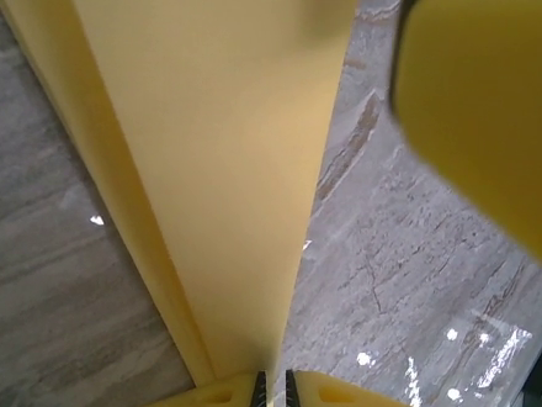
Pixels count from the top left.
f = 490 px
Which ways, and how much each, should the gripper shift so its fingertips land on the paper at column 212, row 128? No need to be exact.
Left by 1cm; up by 5cm; back by 0cm
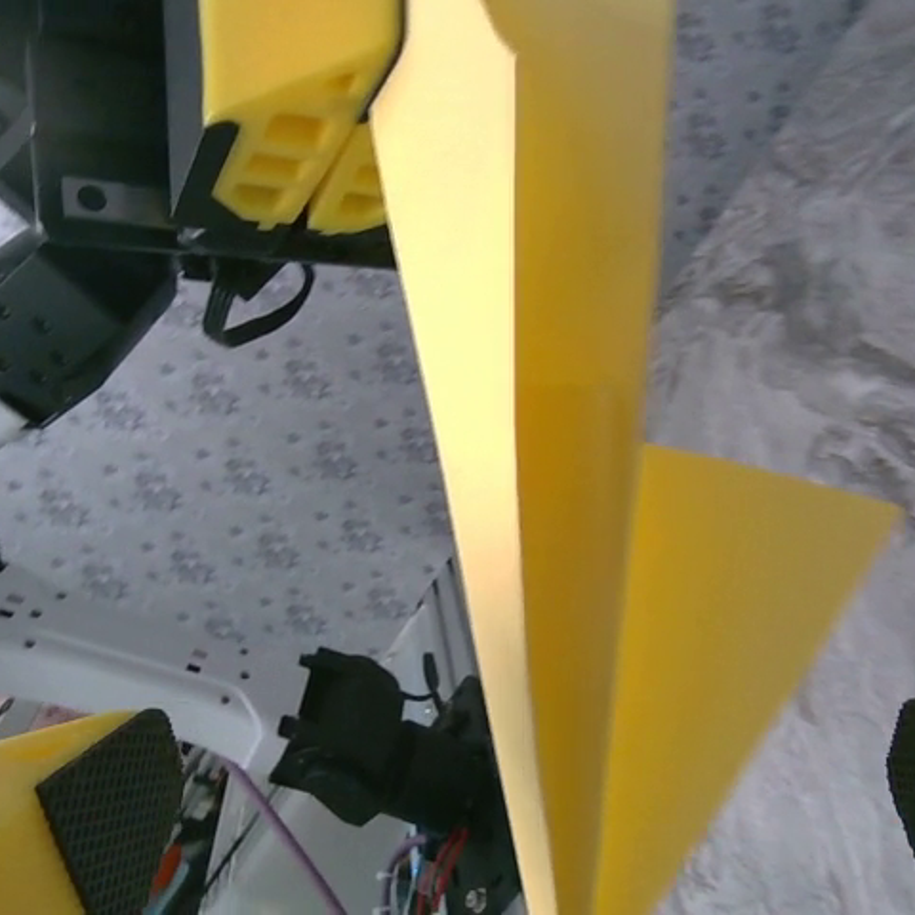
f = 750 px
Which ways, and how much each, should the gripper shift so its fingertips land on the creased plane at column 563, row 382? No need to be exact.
Right by 0cm; up by 4cm; forward by 2cm
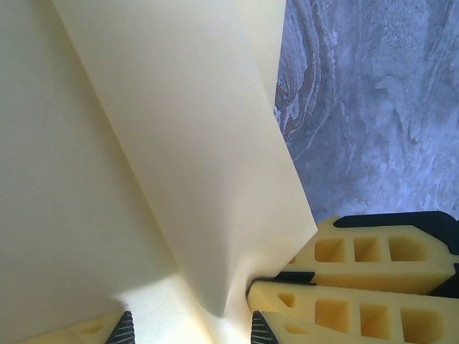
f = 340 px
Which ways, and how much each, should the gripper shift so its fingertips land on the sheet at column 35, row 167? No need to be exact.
Left by 3cm; up by 5cm; back by 1cm
